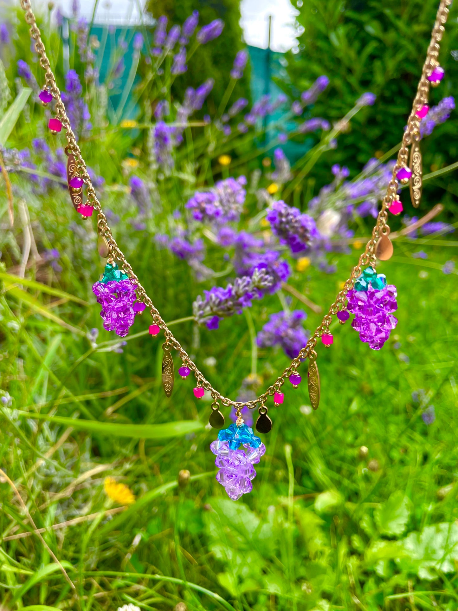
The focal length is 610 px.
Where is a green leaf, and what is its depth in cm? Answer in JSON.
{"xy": [125, 427], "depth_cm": 27.4}
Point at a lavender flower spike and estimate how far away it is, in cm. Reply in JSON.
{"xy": [230, 298], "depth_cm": 28.1}
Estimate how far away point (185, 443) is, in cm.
36.6
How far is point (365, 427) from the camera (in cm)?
37.7
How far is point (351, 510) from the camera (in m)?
0.32
